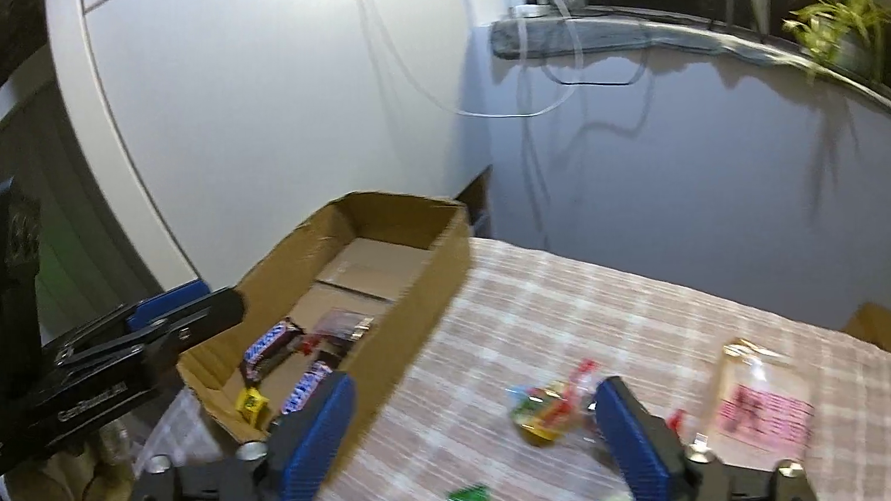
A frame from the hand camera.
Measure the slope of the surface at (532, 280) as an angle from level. 0 deg
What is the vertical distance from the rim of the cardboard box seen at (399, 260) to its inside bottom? 5.9 centimetres
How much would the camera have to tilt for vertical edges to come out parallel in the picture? 37 deg
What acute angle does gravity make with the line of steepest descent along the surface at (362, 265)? 87 deg
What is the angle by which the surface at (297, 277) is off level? 77 deg
